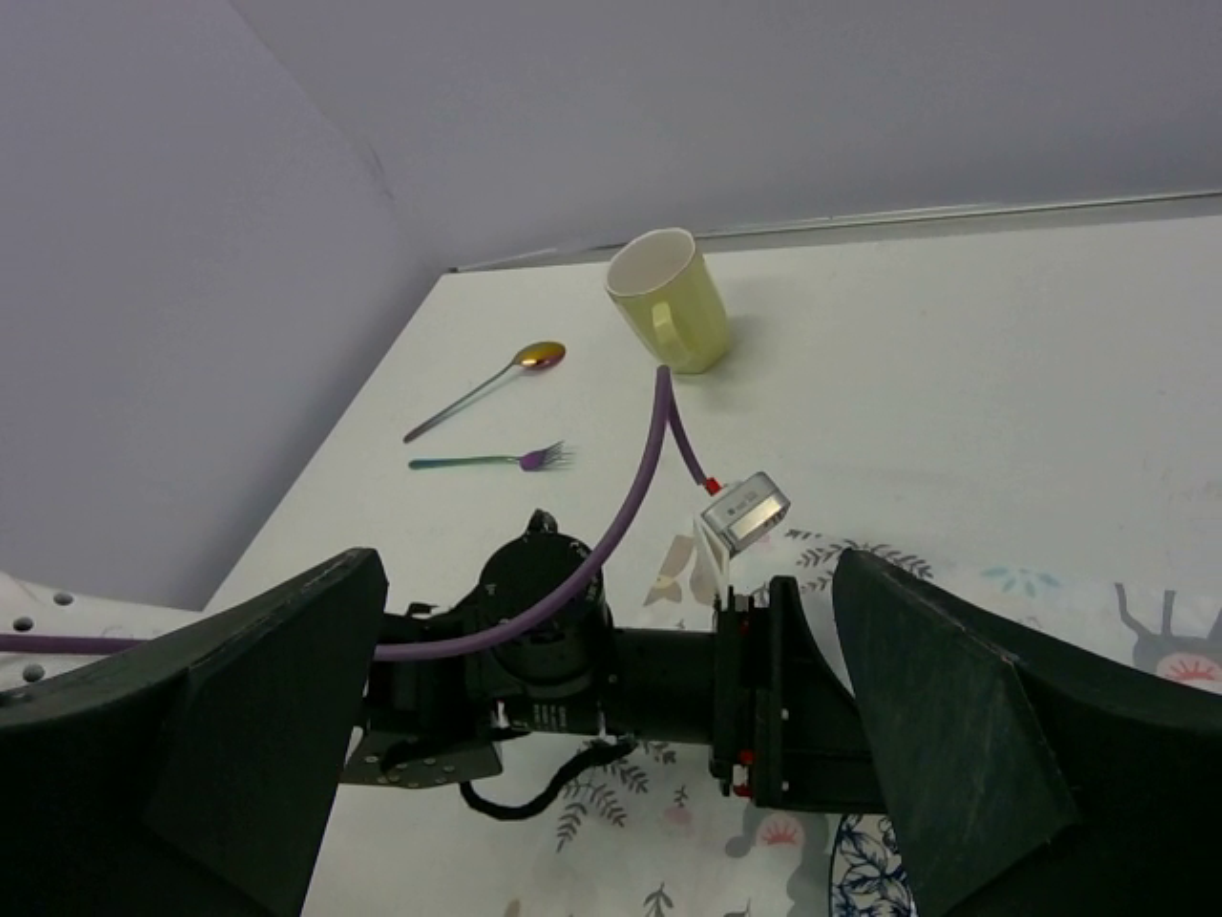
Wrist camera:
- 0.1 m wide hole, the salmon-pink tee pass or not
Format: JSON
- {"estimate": null}
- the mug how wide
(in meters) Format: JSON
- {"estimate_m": 0.077}
